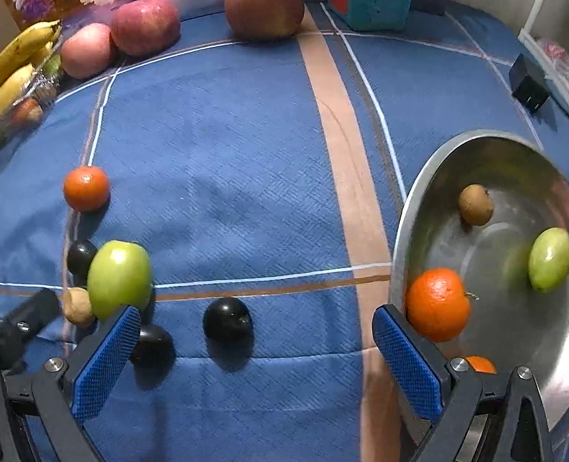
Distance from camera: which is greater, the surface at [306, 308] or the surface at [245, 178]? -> The surface at [245, 178]
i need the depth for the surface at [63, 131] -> Approximately 20.0 cm
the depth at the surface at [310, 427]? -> Approximately 12.7 cm
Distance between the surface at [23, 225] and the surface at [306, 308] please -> Approximately 26.1 cm
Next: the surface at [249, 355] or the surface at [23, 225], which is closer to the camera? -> The surface at [249, 355]
